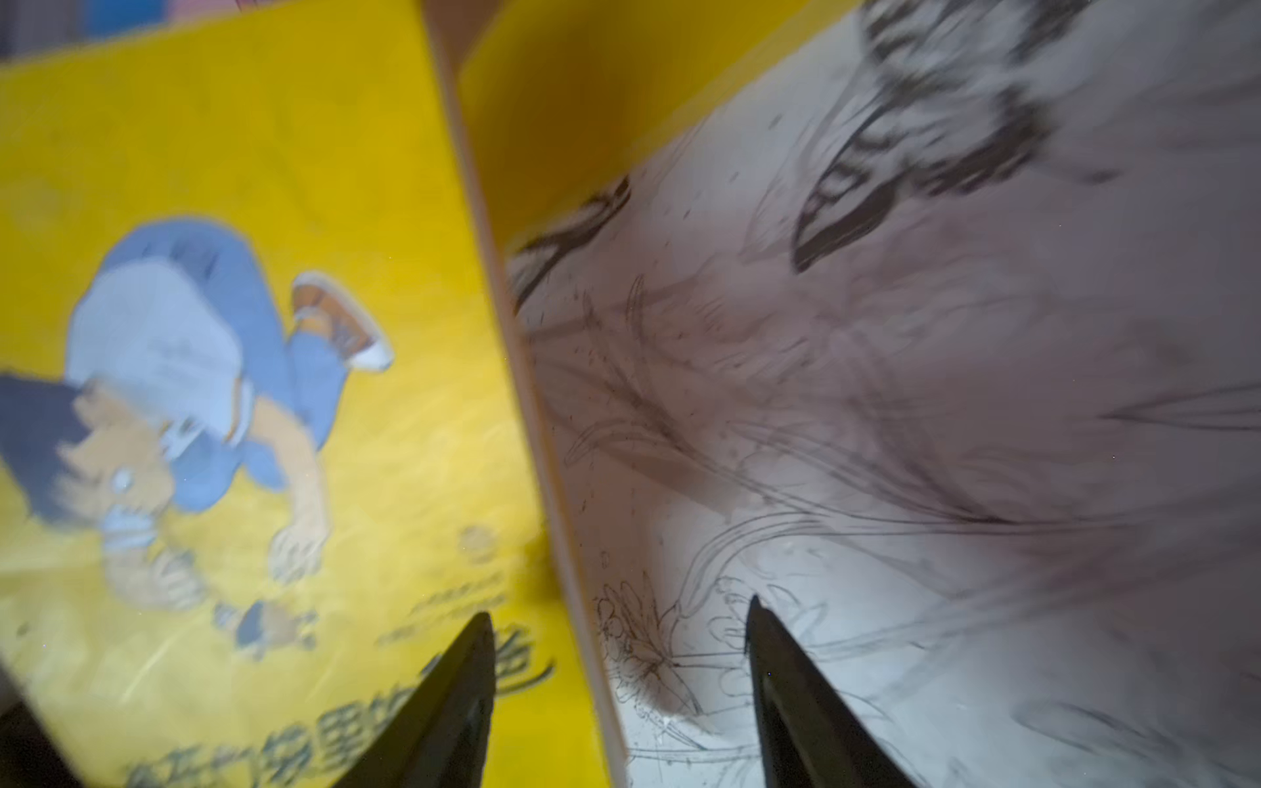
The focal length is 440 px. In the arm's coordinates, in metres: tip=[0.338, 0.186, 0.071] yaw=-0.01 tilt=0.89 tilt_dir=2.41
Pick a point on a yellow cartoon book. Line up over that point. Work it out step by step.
Yellow cartoon book: at (273, 507)
Where the gripper would land: (751, 562)
Offset right in the picture ≈ -0.061 m
Offset up in the picture ≈ 0.024 m
Picture right, in the arm's axes = (cos(yaw), sin(yaw)) = (cos(-0.01), sin(-0.01)) = (1.000, -0.010)
Picture up, in the arm's axes = (-sin(yaw), cos(yaw)) = (0.010, 1.000)
Move = offset right * picture right + offset up * picture up = -0.061 * (1.000, -0.010) + 0.024 * (0.010, 1.000) = (-0.061, 0.025) m
New position = tip + move = (0.338, 0.186) + (-0.061, 0.025) = (0.277, 0.211) m
Length of the move = sqrt((-0.061)^2 + 0.025^2) = 0.066 m
Lined up already (within 0.02 m)? 0.066 >= 0.02, so no
